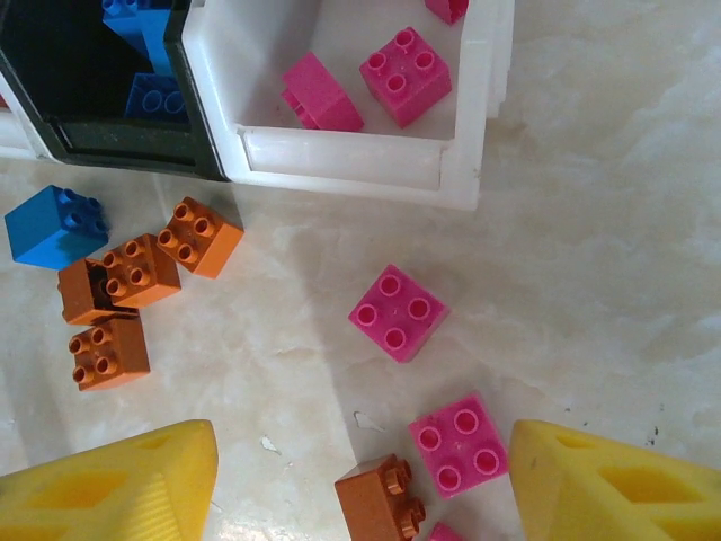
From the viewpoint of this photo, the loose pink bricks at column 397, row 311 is 19.1cm away.
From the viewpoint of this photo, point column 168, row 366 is 24.6cm away.
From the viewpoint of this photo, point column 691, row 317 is 17.6cm away.
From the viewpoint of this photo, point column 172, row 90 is 24.6cm away.
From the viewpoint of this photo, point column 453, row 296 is 20.5cm away.
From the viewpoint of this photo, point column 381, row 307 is 19.5cm away.
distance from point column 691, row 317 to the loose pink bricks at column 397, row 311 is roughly 11.8cm
